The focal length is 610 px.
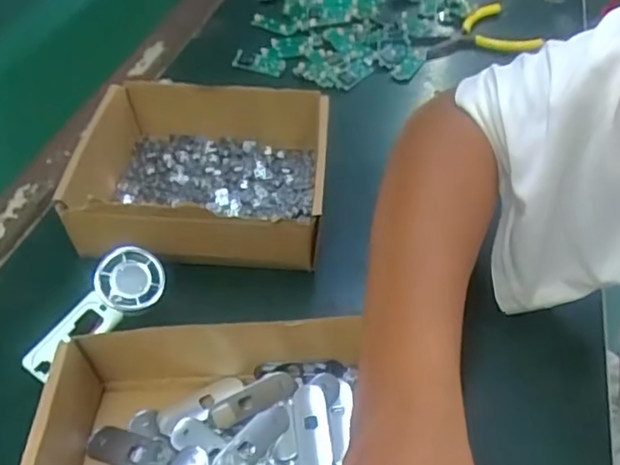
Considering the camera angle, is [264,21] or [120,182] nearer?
[120,182]

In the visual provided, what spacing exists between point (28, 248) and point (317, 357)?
0.220 metres

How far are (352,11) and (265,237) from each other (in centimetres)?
34.8

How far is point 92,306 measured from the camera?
361mm

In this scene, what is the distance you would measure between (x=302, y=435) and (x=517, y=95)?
0.709 feet

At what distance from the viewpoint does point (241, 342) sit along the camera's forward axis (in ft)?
1.083

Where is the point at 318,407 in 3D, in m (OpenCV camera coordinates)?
(0.005, 0.095, 0.324)

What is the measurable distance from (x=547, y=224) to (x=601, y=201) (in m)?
0.030

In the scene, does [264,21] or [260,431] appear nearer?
[260,431]

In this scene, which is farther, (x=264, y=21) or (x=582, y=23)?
(x=582, y=23)

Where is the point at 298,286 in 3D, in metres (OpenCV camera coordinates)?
(-0.008, 0.037, 0.417)

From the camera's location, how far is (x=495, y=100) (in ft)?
1.106

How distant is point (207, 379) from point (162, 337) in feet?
0.140

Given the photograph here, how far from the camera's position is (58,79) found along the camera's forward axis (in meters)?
1.065

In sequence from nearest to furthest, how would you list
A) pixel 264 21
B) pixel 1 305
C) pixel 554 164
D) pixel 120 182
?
1. pixel 554 164
2. pixel 1 305
3. pixel 120 182
4. pixel 264 21

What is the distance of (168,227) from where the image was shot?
1.254ft

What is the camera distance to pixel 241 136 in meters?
0.498

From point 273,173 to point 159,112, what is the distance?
0.102 metres

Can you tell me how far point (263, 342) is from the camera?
0.330m

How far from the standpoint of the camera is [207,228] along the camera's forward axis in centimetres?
38.1

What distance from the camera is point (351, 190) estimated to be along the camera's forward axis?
47.2cm

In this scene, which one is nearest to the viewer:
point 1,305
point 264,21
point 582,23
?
point 1,305

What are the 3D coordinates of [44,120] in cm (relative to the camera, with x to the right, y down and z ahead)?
(-47.0, -19.8, 111.5)
